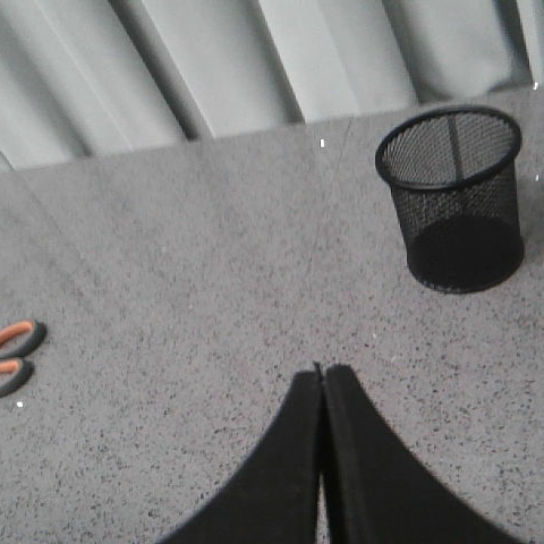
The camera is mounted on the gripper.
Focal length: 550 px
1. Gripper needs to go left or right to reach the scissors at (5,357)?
left
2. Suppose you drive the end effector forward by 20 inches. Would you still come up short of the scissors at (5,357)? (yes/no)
no
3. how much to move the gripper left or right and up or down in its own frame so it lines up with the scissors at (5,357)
left: 10.2 inches and down: 6.6 inches
